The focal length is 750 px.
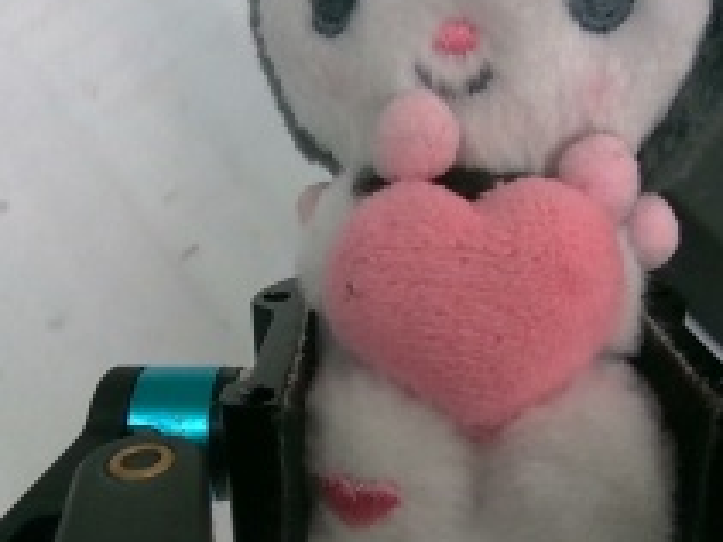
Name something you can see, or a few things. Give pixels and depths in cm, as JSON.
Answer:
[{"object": "pink heart", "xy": [481, 238], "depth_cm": 7.4}]

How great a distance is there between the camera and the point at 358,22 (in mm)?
80

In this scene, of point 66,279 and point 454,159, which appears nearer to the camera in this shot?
point 454,159

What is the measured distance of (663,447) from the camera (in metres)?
0.080

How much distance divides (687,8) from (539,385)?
1.69 inches

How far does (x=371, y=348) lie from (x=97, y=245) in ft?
0.375

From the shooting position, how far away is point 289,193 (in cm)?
18.0

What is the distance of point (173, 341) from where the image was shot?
0.167 metres

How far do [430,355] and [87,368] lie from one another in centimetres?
11.1

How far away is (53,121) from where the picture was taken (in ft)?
0.606

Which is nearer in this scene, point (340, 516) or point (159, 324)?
point (340, 516)

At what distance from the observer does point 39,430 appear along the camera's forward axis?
0.520 ft

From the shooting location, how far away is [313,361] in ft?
0.284

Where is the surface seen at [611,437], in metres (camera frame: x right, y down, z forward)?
(0.027, 0.018, 0.078)

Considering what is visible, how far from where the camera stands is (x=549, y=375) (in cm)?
7.7

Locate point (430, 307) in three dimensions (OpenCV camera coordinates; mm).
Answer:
(7, 4, 74)

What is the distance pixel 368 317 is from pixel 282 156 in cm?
11.3
